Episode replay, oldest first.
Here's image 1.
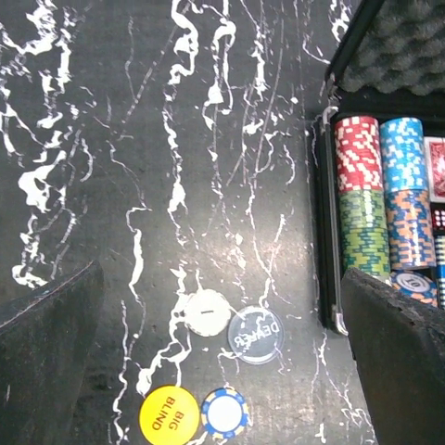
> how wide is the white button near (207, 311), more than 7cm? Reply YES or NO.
NO
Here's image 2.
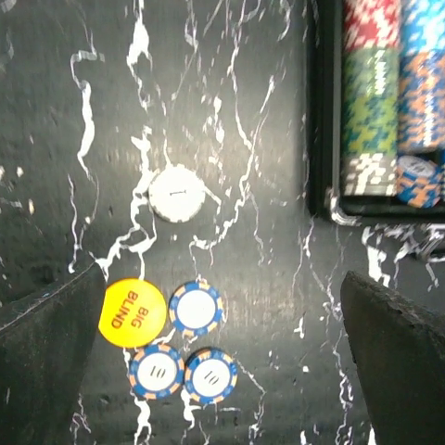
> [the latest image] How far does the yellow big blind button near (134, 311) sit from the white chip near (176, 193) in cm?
8.9cm
